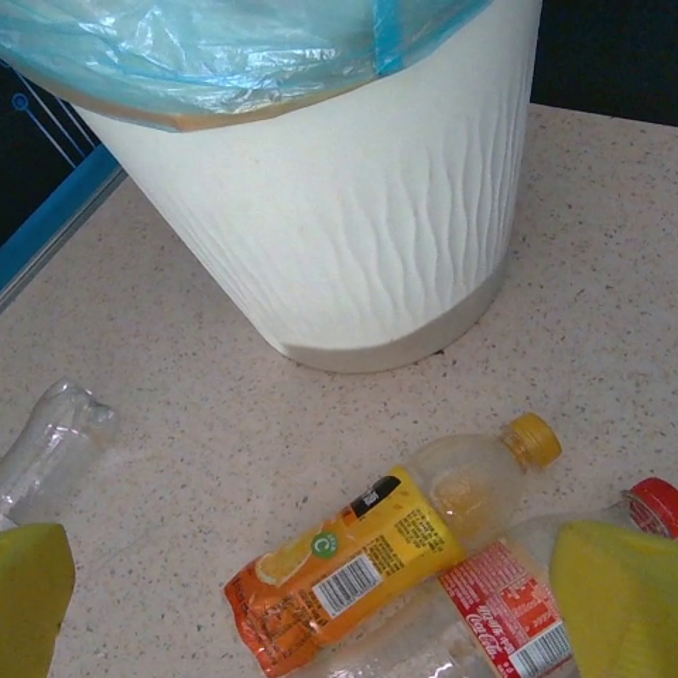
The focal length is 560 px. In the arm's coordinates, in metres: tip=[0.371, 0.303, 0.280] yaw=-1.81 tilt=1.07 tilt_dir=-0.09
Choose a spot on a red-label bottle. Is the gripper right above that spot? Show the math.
Red-label bottle: at (512, 623)
Spot straight below the gripper: (430, 652)
Offset right in the image: about 0.040 m
Offset up in the image: about 0.010 m
Image right, in the arm's axes = (cos(yaw), sin(yaw)) = (cos(-1.81), sin(-1.81)) = (-0.237, -0.972)
Image up, in the arm's axes = (-sin(yaw), cos(yaw)) = (0.972, -0.237)
Move = offset right * image right + offset up * image up = 0.040 * (-0.237, -0.972) + 0.010 * (0.972, -0.237) = (0.000, -0.041) m
Target = tip + move = (0.371, 0.303) + (0.000, -0.041) = (0.371, 0.262) m
Distance to move = sqrt(0.000^2 + (-0.041)^2) = 0.041 m
Lined up (within 0.02 m)? 0.041 >= 0.02, so no
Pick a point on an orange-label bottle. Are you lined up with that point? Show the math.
Orange-label bottle: at (383, 558)
Spot straight below the gripper: (430, 652)
Offset right in the image: about -0.018 m
Offset up in the image: about 0.044 m
Image right, in the arm's axes = (cos(yaw), sin(yaw)) = (cos(-1.81), sin(-1.81)) = (-0.237, -0.972)
Image up, in the arm's axes = (-sin(yaw), cos(yaw)) = (0.972, -0.237)
Move = offset right * image right + offset up * image up = -0.018 * (-0.237, -0.972) + 0.044 * (0.972, -0.237) = (0.047, 0.007) m
Target = tip + move = (0.371, 0.303) + (0.047, 0.007) = (0.418, 0.310) m
Distance to move = sqrt(0.047^2 + 0.007^2) = 0.048 m
Lined up (within 0.02 m)? 0.048 >= 0.02, so no
